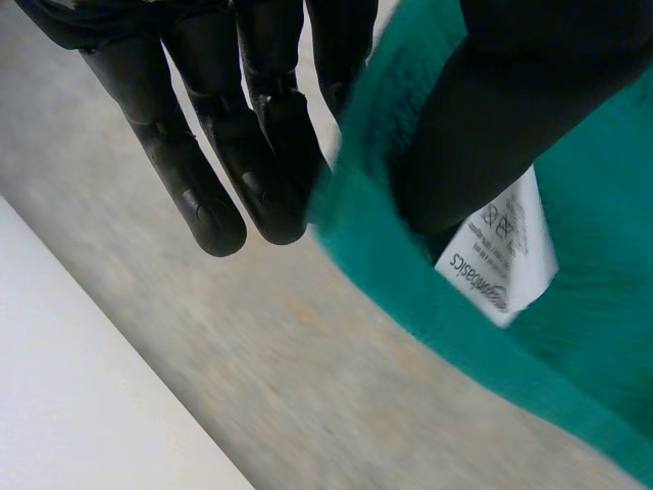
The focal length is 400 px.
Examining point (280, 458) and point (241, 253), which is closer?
point (280, 458)

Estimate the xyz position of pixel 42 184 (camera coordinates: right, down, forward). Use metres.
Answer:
(-0.590, -0.133, 0.822)

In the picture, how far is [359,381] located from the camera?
540 millimetres

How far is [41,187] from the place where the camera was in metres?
0.820

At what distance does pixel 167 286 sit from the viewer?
0.668m

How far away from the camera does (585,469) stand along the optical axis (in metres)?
0.447

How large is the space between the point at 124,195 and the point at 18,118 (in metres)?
0.400

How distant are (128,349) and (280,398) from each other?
0.907 feet

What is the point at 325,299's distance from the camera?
22.94 inches

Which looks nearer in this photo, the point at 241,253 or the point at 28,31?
the point at 241,253

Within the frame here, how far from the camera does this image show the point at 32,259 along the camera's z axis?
72.3 cm

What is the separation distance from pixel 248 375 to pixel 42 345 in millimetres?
303

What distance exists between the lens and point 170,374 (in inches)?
24.64

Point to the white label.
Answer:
(500, 260)

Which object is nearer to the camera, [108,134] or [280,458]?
[280,458]

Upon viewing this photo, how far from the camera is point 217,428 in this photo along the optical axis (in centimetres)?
58.2

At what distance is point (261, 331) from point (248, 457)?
0.175 metres

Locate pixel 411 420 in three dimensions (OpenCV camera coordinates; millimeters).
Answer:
(108, 219, 510)
